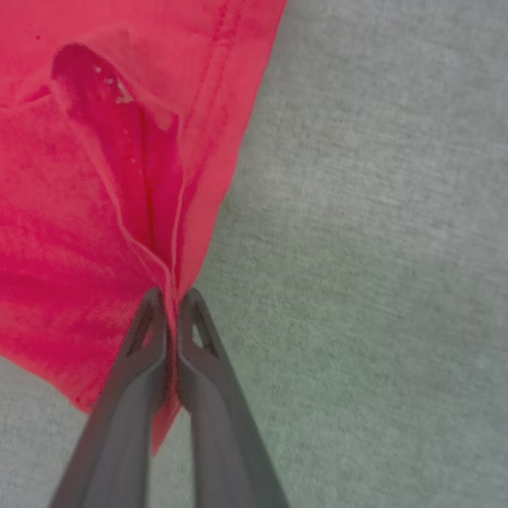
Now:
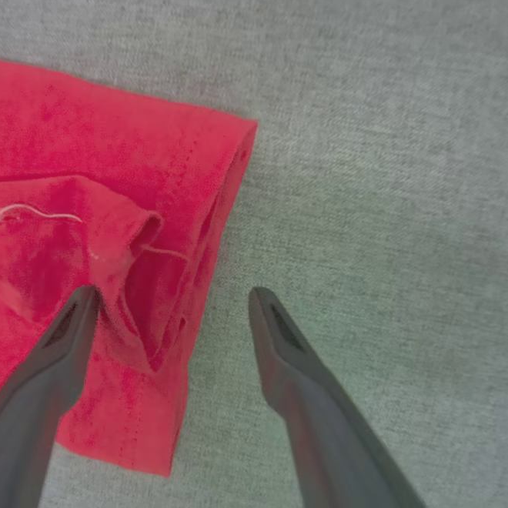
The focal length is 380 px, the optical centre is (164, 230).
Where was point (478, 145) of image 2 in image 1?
[477, 223]
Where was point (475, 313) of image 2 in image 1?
[466, 383]
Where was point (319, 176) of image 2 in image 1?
[328, 239]
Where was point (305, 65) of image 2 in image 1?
[322, 134]
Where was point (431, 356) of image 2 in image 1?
[422, 421]
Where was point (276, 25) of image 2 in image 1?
[297, 94]
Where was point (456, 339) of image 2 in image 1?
[447, 406]
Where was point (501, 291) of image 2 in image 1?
[492, 363]
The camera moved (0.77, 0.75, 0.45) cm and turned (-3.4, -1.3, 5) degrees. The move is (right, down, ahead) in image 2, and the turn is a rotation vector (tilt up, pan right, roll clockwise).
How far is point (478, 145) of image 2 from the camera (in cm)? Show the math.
Match in image 1: (477, 223)
Lens distortion: too large to triangulate
Depth ≈ 11.2 cm
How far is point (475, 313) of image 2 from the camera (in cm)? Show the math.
Match in image 1: (466, 383)
Lens distortion: too large to triangulate
Depth ≈ 11.4 cm
